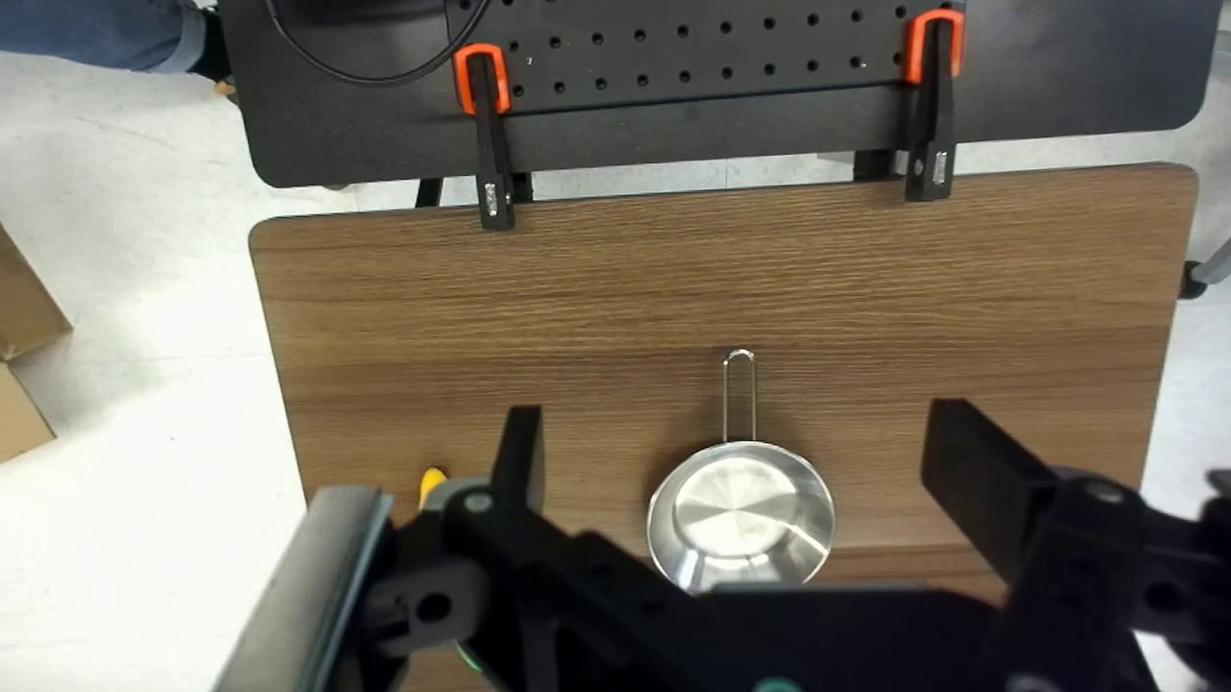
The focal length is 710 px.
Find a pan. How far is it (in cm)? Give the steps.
Position in the image: (740, 505)
Edges: (690, 456), (834, 531)
Size in the image = sqrt((834 - 690)^2 + (531 - 456)^2) = 162 px
True size: about 12.1 cm
Depth = focal length * true size / size in the image = 710 * 12.1 / 162 = 53.0 cm
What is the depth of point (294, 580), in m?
0.094
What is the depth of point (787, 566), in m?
0.545
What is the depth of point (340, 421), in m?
0.518
